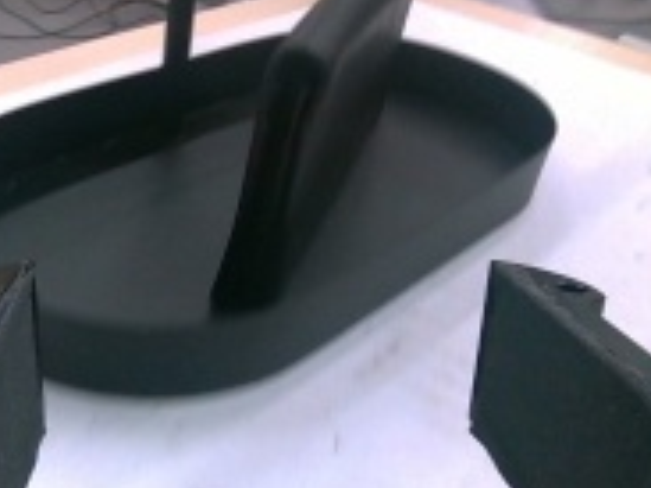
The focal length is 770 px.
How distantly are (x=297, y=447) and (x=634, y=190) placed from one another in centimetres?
24.6

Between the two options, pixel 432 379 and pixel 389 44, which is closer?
pixel 432 379

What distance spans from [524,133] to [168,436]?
0.817 ft

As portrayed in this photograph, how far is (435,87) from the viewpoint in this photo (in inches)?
17.01

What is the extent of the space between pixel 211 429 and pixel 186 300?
0.197ft

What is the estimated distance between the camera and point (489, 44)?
0.55 meters

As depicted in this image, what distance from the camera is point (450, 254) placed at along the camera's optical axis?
12.35 inches

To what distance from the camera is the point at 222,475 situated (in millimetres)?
208

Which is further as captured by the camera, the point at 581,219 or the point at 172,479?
the point at 581,219

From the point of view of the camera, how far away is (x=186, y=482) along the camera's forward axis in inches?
8.04

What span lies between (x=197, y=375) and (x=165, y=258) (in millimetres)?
76

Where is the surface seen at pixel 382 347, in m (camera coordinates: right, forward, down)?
(0.018, 0.268, 0.035)

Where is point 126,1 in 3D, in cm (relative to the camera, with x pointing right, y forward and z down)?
(-64.2, 246.3, -77.2)

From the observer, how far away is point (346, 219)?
13.16 inches

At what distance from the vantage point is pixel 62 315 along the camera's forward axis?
0.21 meters

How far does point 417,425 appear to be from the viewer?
23.9cm

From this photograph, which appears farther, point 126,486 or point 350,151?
point 350,151

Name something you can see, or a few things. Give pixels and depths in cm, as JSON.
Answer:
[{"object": "tray", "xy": [26, 169], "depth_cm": 31.1}]
